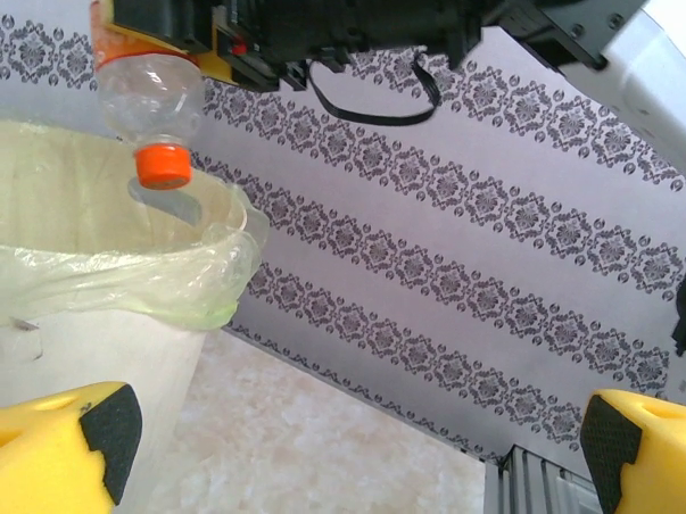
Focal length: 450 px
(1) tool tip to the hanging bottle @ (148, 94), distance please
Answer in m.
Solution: I estimate 0.231 m.
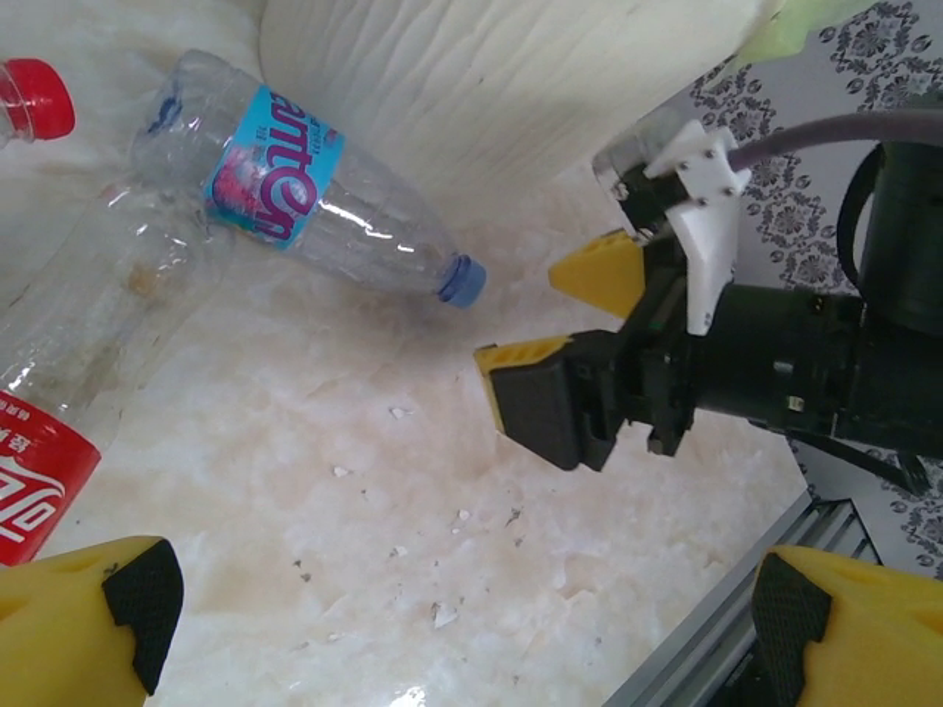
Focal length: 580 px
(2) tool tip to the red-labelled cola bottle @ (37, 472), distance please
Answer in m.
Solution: I estimate 0.168 m.
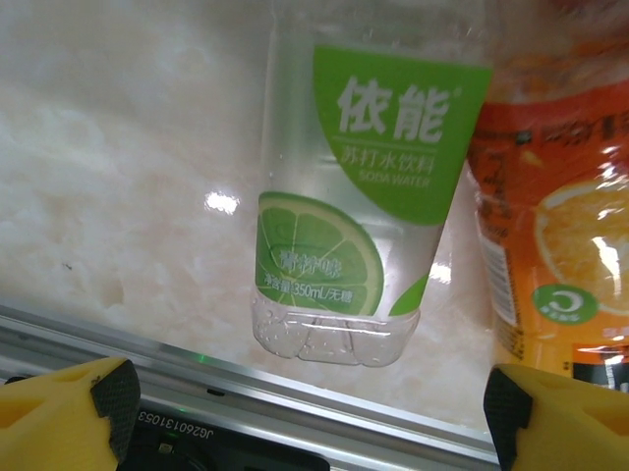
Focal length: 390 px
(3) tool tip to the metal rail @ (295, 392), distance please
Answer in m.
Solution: I estimate 0.129 m.
